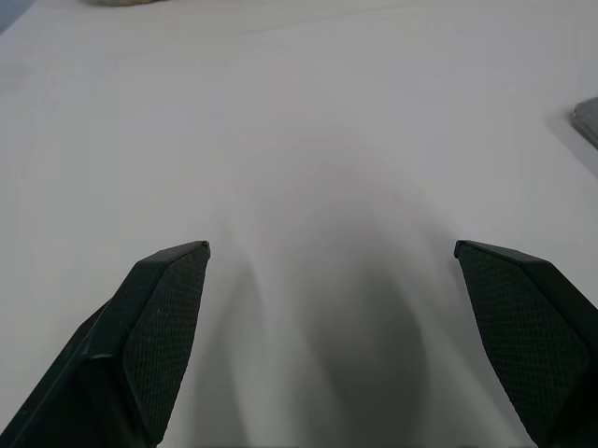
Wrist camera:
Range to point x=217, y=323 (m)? 0.119 m.
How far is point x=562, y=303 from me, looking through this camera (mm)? That's 64 mm.
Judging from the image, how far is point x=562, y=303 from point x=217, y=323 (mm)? They're about 93 mm apart.
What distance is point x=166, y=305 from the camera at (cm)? Estimated at 7.3 cm.
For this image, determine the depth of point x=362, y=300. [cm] 11.8 cm from the camera.
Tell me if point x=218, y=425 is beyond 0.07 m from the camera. Yes
